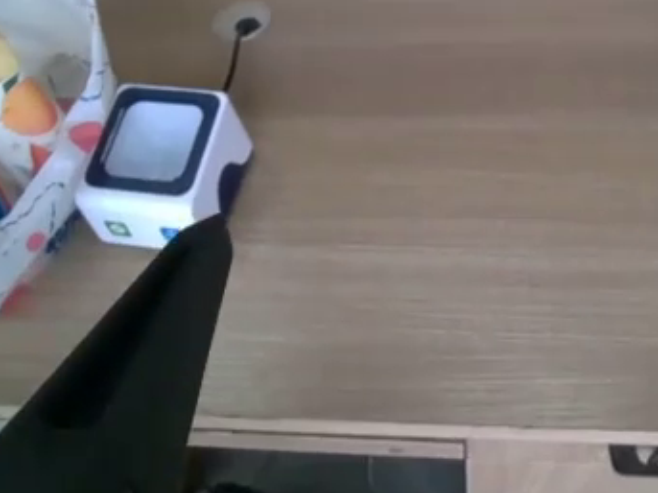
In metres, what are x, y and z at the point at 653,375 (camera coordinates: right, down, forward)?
(0.210, 0.084, 0.378)

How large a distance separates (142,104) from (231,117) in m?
0.066

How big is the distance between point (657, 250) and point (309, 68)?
337 millimetres

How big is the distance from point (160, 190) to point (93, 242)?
0.268ft

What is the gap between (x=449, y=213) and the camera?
465 mm

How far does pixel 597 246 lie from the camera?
430 millimetres

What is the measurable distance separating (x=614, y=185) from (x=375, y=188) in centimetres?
18.5

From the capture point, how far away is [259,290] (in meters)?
0.455

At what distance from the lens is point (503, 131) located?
0.502 metres

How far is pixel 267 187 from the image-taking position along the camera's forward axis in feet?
1.663

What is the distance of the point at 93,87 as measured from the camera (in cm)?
49.4

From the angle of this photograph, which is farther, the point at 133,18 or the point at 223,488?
the point at 223,488

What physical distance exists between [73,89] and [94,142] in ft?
0.402

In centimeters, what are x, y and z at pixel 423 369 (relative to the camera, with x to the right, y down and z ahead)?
(6.2, 8.1, 40.4)

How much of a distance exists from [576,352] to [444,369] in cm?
8.9

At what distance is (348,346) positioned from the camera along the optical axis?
0.421 m

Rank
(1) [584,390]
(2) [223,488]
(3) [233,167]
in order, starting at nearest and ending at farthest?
(1) [584,390]
(3) [233,167]
(2) [223,488]

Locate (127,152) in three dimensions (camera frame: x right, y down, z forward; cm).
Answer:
(-14.3, -6.8, 48.1)

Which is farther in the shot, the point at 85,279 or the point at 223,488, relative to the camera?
the point at 223,488

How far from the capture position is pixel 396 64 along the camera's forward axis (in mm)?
563

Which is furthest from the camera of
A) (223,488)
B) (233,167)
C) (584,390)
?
(223,488)

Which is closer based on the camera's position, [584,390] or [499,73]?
[584,390]

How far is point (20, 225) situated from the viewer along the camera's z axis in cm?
46.4
